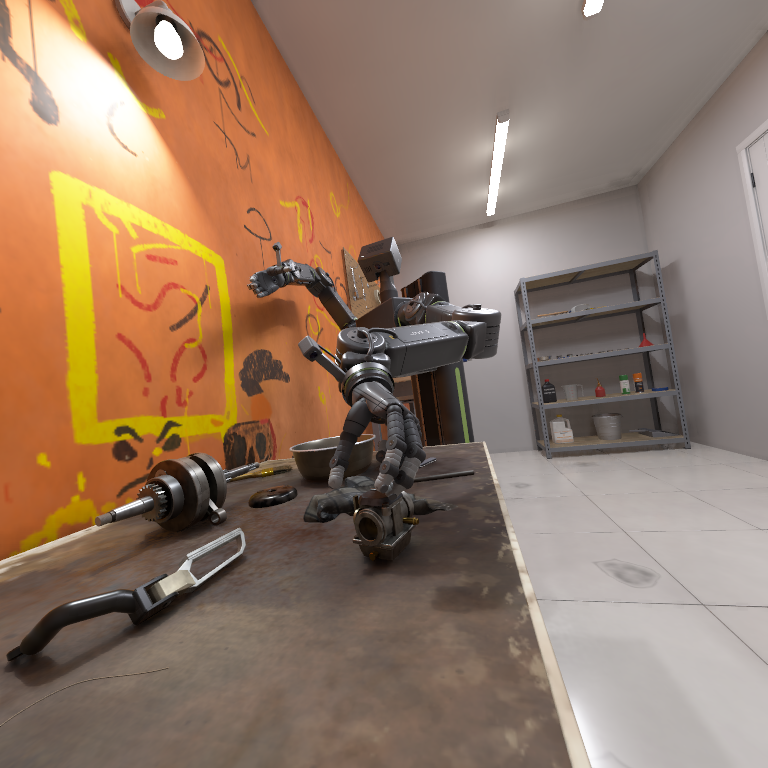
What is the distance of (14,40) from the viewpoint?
21.10 inches

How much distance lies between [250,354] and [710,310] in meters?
3.29

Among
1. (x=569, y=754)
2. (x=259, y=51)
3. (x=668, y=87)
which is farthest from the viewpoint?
(x=668, y=87)

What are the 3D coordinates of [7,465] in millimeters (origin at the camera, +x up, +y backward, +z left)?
(-118, -459, 545)

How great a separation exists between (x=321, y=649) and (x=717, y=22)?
3.13 meters

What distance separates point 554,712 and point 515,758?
2.9 centimetres

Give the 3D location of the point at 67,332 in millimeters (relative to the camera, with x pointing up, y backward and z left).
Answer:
(90, -552, 551)

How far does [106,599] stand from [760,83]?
3.44 metres

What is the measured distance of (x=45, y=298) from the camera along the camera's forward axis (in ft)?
1.73

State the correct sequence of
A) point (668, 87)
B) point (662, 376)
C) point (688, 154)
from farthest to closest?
point (662, 376)
point (688, 154)
point (668, 87)

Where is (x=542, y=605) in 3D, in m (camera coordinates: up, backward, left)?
(-0.745, -1.066, -0.533)

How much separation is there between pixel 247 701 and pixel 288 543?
19.5 cm

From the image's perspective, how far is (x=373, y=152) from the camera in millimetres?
2260

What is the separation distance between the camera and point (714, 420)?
2546mm

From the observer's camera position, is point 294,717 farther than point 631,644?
No

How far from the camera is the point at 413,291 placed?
1173mm

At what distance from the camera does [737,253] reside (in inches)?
84.02

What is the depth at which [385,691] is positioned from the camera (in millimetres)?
164

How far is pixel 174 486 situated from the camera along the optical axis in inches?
17.01

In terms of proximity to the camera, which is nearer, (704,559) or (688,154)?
(704,559)

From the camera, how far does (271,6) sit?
53.92 inches

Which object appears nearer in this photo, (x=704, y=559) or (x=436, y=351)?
(x=436, y=351)

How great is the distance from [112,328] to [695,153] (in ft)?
12.17
